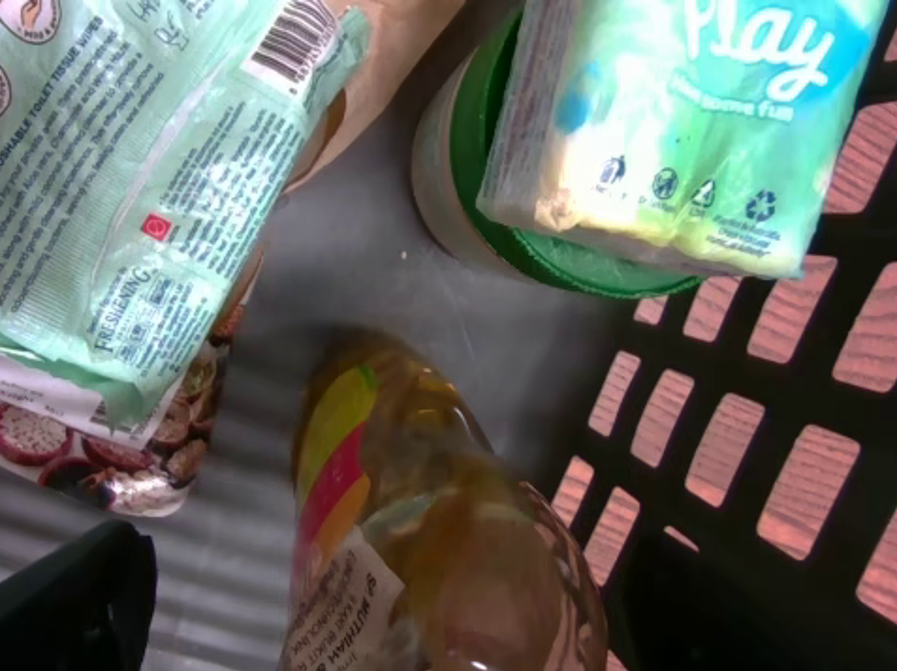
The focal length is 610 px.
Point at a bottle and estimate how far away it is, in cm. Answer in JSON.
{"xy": [444, 589], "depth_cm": 7.6}
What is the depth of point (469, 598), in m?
0.075
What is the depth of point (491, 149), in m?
0.109
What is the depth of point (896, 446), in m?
0.110
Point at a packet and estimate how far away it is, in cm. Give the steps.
Position in the image: (681, 100)
Edges: (513, 67), (838, 149)
Span in pixels = sqrt((838 - 513)**2 + (149 - 67)**2) = 335 px
Real span ~ 5.1 cm
Distance = focal length * real span / span in pixels = 610 * 5.1 / 335 = 9.3 cm
